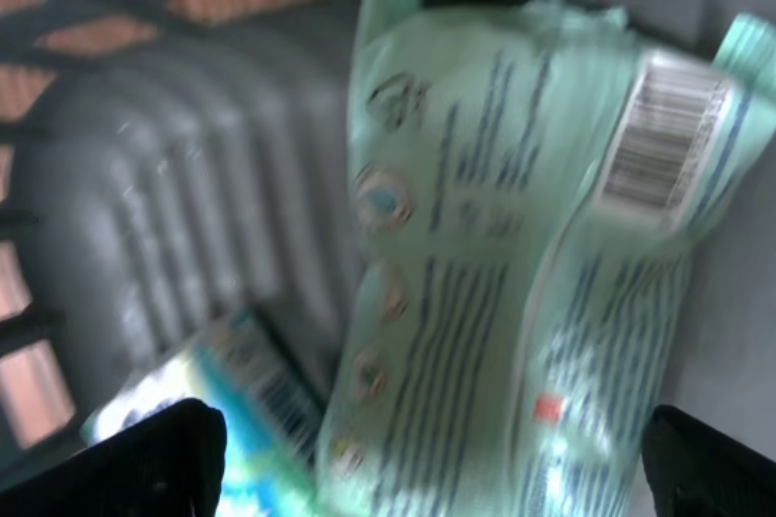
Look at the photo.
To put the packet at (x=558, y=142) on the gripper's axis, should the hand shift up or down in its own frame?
up
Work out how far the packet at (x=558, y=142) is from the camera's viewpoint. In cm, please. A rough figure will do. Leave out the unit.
8
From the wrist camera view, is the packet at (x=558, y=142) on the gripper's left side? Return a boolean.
false
